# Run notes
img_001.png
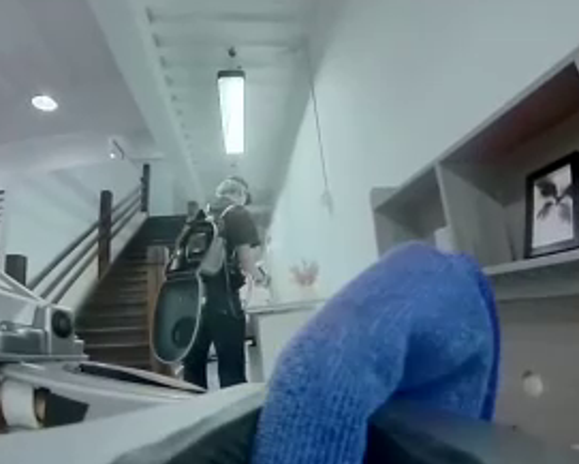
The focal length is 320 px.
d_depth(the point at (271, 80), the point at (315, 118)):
0.6m
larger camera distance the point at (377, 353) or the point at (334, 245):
the point at (334, 245)
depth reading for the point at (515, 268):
0.4m
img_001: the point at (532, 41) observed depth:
0.4m
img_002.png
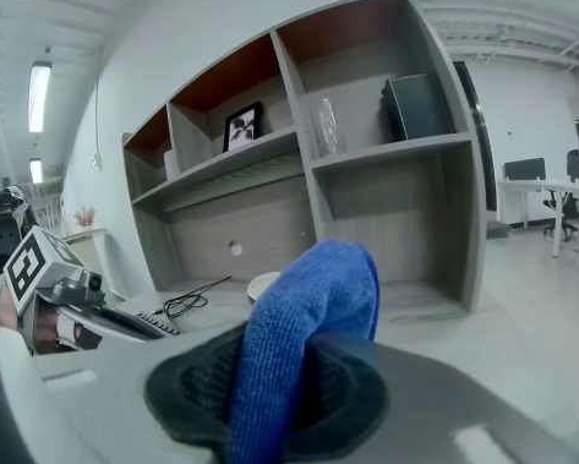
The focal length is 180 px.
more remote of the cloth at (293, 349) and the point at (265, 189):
the point at (265, 189)
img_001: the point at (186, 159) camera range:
3.6m
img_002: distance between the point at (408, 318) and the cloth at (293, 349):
0.3m
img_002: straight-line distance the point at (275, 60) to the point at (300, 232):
0.4m
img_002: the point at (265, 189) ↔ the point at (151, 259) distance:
0.5m
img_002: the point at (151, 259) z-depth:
0.6m
